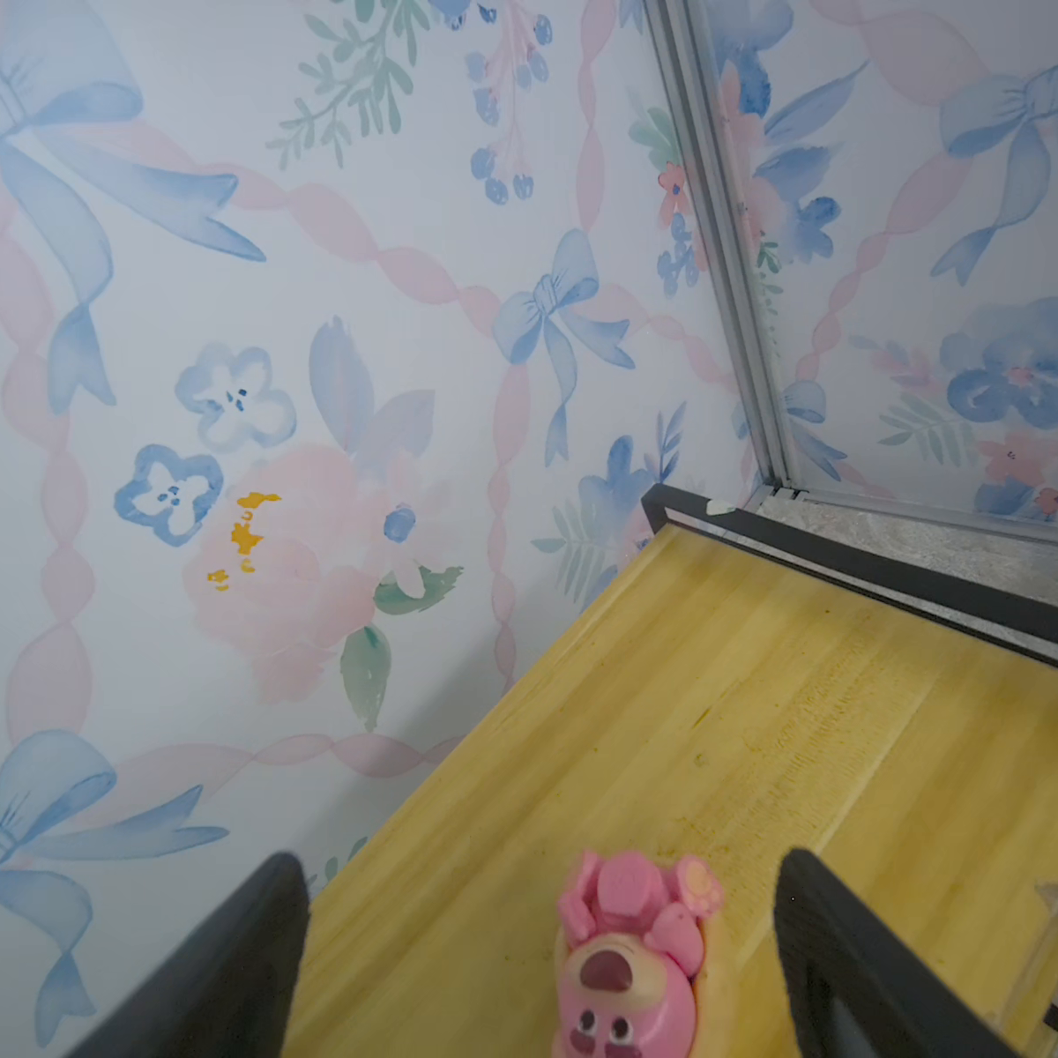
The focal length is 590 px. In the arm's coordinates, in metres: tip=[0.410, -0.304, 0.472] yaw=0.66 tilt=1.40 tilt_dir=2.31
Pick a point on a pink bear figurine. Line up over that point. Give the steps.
Pink bear figurine: pixel (623, 971)
Spot straight below the gripper: (694, 1048)
Error right in the picture ~ -0.013 m
Error up in the picture ~ 0.014 m
Picture right, in the arm's axes = (cos(yaw), sin(yaw)) = (cos(0.66), sin(0.66)) = (0.790, 0.613)
Picture up, in the arm's axes = (-sin(yaw), cos(yaw)) = (-0.613, 0.790)
Move = error right * picture right + error up * picture up = -0.013 * (0.790, 0.613) + 0.014 * (-0.613, 0.790) = (-0.019, 0.003) m
Target = tip + move = (0.410, -0.304) + (-0.019, 0.003) = (0.391, -0.301) m
Length of the move = sqrt((-0.019)**2 + 0.003**2) = 0.019 m
Already lined up (within 0.02 m)? 0.019 < 0.02, so yes
